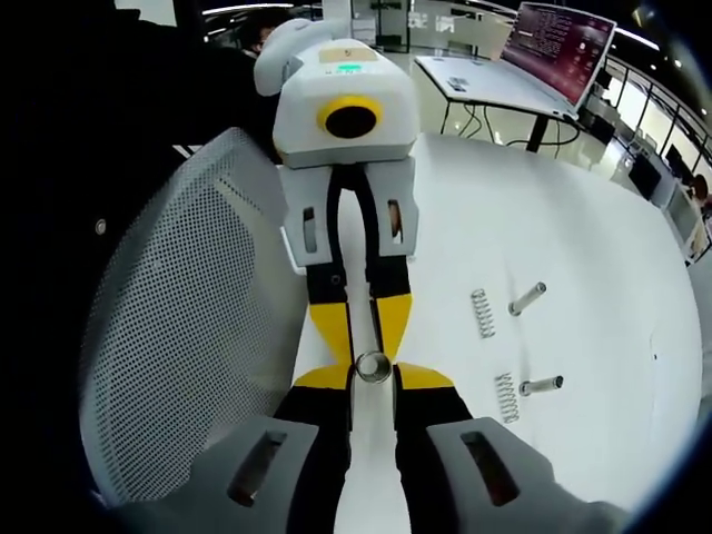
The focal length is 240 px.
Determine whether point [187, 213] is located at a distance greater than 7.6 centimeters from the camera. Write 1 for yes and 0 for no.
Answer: 1
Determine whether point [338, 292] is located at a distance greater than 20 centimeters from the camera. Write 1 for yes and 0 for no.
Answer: 0
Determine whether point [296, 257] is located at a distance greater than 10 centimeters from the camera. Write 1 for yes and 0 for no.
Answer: 1
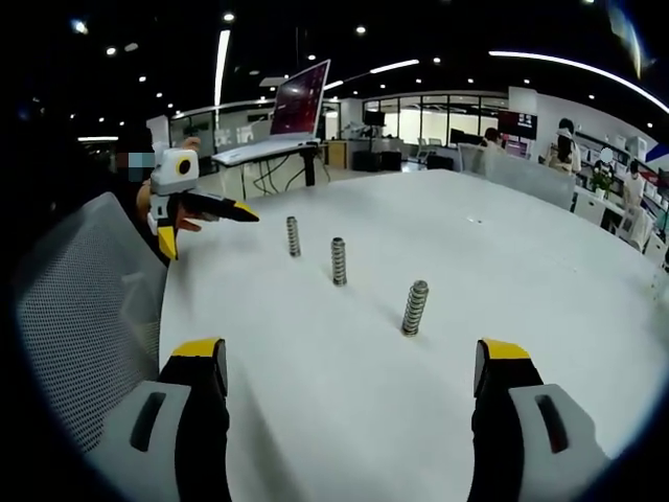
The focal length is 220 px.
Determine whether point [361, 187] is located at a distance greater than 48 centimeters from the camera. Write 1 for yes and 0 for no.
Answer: 1
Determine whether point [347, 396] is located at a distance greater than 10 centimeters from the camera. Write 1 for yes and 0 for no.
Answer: 1
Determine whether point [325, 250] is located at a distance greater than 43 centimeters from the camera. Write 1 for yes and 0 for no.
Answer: 0
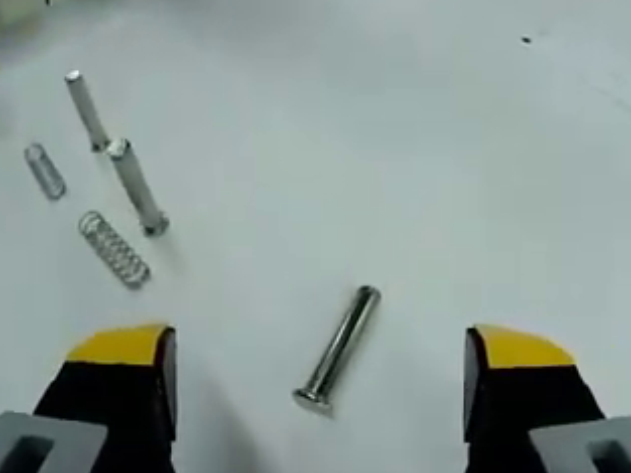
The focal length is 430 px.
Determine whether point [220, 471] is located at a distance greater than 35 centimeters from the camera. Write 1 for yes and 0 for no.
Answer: 0
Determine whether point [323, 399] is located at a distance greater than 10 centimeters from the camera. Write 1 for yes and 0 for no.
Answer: 1
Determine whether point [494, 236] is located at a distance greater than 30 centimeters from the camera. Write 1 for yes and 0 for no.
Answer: 0
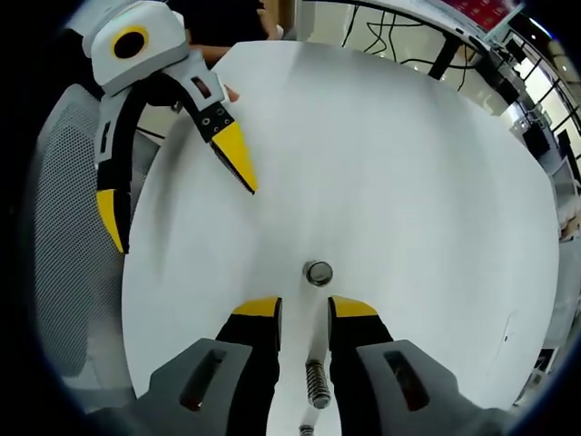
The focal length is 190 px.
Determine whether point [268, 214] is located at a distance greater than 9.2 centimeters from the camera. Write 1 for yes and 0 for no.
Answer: 1
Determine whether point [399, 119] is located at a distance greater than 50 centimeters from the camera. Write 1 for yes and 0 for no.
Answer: 0
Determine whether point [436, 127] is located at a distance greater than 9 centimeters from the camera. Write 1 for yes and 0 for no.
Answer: 1
